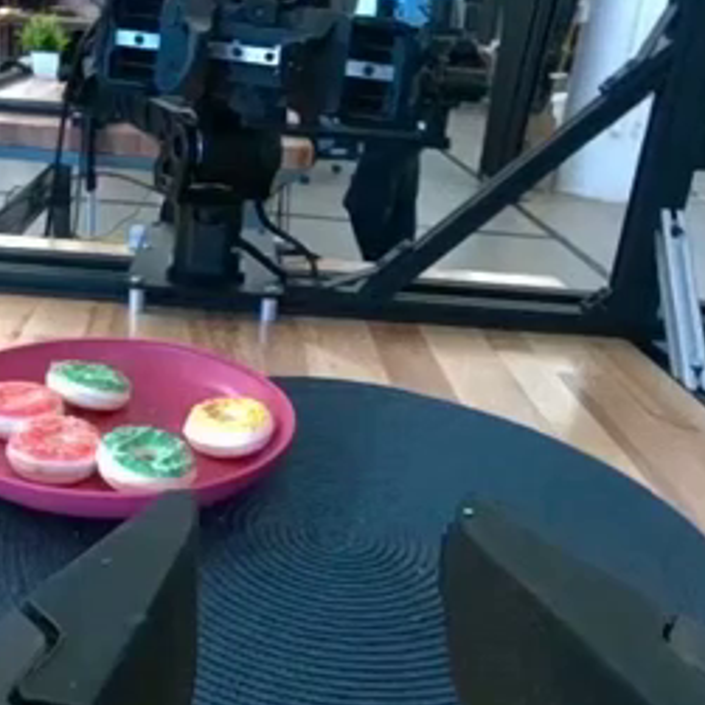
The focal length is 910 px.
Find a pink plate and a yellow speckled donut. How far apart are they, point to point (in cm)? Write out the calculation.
Pink plate: pixel (175, 374), depth ≈ 58.9 cm
Yellow speckled donut: pixel (231, 428), depth ≈ 50.2 cm
Offset in the image plane ≈ 4.9 cm
Depth offset = 58.9 − 50.2 = 8.7 cm
Total distance = √(offset in the image plane² + depth offset²) = √(4.9² + 8.7²) = 10.0 cm
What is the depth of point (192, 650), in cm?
9.7
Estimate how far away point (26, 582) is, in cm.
40.1
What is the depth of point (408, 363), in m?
0.70
